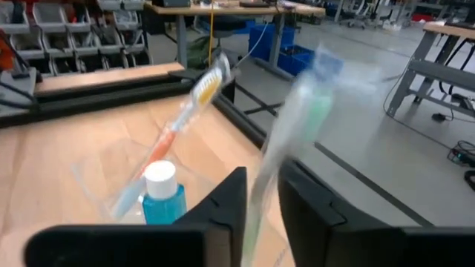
Question: Suppose the lens faces south horizontally: is the white-capped blue tube more to the east or west of the image centre?
Answer: east

Question: Tapping the white-capped blue tube on its left edge sends it which way, toward the centre or away from the centre of the image?
Answer: toward the centre

